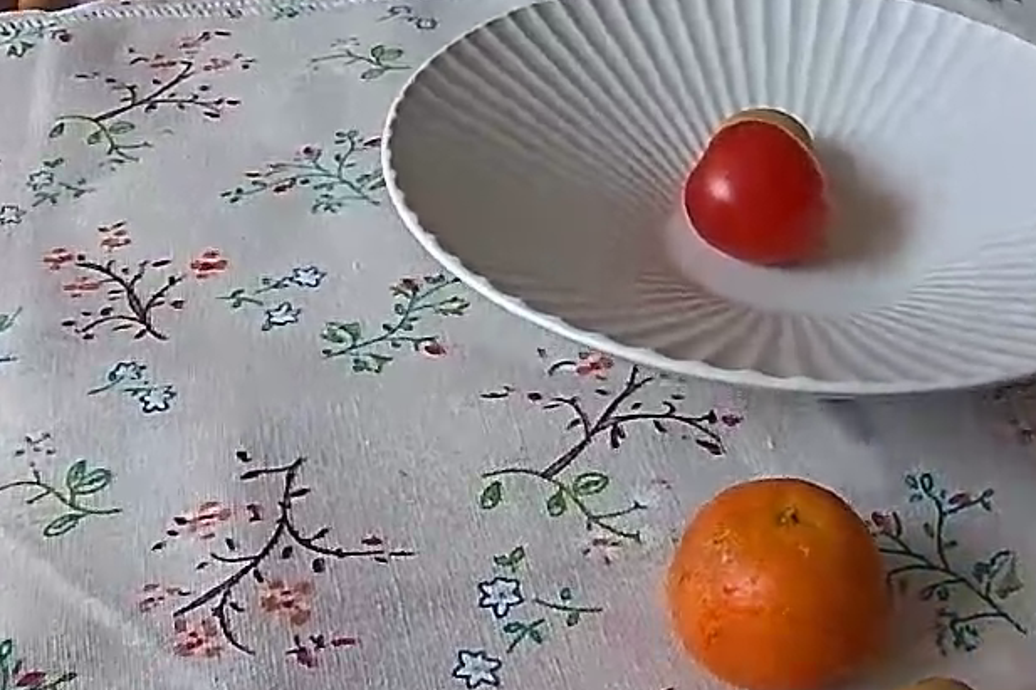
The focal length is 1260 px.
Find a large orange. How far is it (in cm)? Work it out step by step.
Location: (774, 585)
Endpoints: (669, 568), (891, 605)
Size in pixels = √((891 − 669)² + (605 − 568)²) = 225 px
Physical size ≈ 4.2 cm
Depth = focal length × physical size ÷ size in pixels = 1260 × 4.2 ÷ 225 = 23.5 cm
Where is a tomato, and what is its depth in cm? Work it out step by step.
Location: (759, 190)
Endpoints: (682, 189), (826, 189)
Size in pixels = 826 − 682 = 144 px
Physical size ≈ 3.8 cm
Depth = focal length × physical size ÷ size in pixels = 1260 × 3.8 ÷ 144 = 33.2 cm
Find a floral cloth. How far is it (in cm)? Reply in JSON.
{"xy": [210, 494], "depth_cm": 26.9}
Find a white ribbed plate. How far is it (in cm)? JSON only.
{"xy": [482, 227], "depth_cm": 29.6}
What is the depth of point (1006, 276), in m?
0.301
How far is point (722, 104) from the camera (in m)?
0.368
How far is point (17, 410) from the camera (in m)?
0.290
